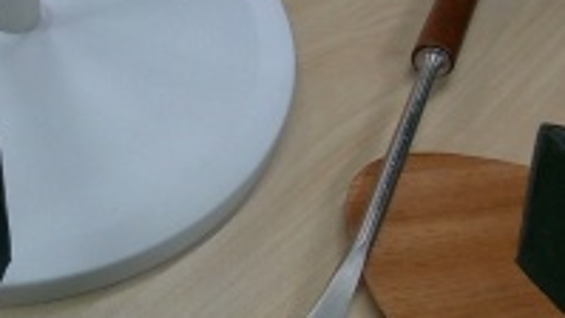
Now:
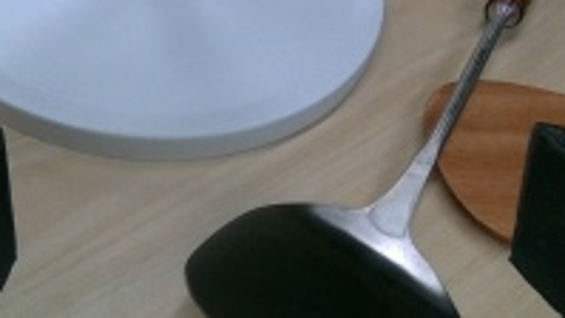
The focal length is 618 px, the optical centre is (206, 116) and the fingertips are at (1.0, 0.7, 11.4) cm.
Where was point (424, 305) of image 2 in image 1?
out of view
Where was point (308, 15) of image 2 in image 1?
[205, 85]
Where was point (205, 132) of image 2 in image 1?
[76, 265]
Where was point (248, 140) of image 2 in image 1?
[133, 266]
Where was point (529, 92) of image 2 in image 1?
[463, 162]
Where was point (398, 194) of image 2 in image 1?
[322, 311]
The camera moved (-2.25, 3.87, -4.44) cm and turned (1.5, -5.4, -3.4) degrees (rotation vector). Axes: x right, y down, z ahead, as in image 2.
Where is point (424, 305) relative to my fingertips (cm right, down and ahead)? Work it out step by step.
Match in image 1: out of view, so can't triangulate
Estimated depth ≈ 14.7 cm
Right of the camera = (x - centre x) · depth / focal length = (424 - 206) · 14.7 / 618 = 5.2 cm
Down from the camera = (y - centre y) · depth / focal length = (305 - 116) · 14.7 / 618 = 4.5 cm
From the fingertips = (right, down, depth) - fingertips = (5.2, 4.5, 14.7) - (1.0, 0.7, 11.4) = (4.2, 3.8, 3.3) cm
Is that point where the fingertips would close? no
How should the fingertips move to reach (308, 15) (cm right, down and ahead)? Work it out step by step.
Match in image 1: (205, 85)
Lens distortion: small
Without the rotation = (205, 85) rotated by (-1.5, 5.4, 3.4) degrees = (265, 103)
Disparity in y = 103 - 15 = 88 px
Pixels from centre = 103 - 116 = -13 px
Depth = (focal length · move down - pixels from centre · move ahead) / disparity = (618 · 3.87 - (-13) · (-4.44)) / 88 = (2391.66 - 57.72) / 88 = 2333.94 / 88 = 26.5 cm
Right of the camera = (x - centre x) · depth / focal length = (308 - 206) · 26.5 / 618 = 4.4 cm
Down from the camera = (y - centre y) · depth / focal length = (15 - 116) · 26.5 / 618 = -4.3 cm
From the fingertips = (right, down, depth) - fingertips = (4.4, -4.3, 26.5) - (1.0, 0.7, 11.4) = (3.4, -5.0, 15.1) cm
Is that point where the fingertips would close? no
